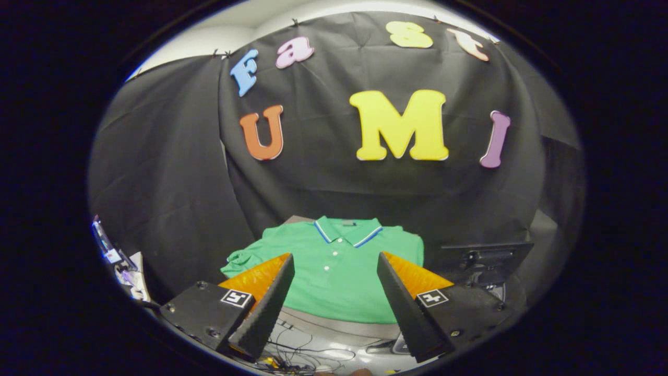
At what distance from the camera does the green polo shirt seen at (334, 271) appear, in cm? 26.7
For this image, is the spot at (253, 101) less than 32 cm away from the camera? nope
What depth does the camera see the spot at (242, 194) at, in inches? 40.2
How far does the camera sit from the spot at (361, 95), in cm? 59.1
